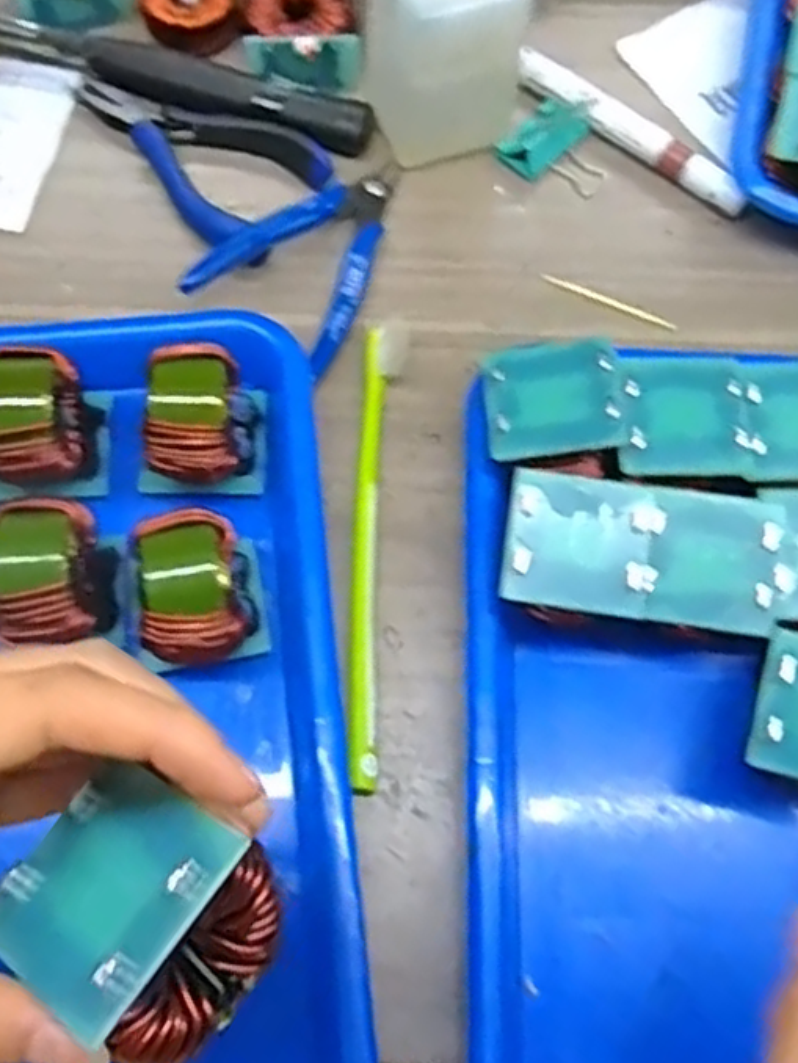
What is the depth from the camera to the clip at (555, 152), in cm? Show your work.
Opposite edges: (494, 153), (603, 178)
True span parallel to the image plane ≈ 5.0 cm
Span in the image = √((603 − 494)² + (178 − 153)²) = 112 px
Focal length ≈ 980 px
Distance = focal length × true span ÷ span in the image = 980 × 5.0 ÷ 112 = 43.8 cm
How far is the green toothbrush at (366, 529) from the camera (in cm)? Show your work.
Opposite edges: (386, 322), (354, 791)
True span parallel to the image plane ≈ 18.0 cm
Span in the image = √((386 − 354)² + (791 − 322)²) = 470 px
Distance = focal length × true span ÷ span in the image = 980 × 18.0 ÷ 470 = 37.5 cm
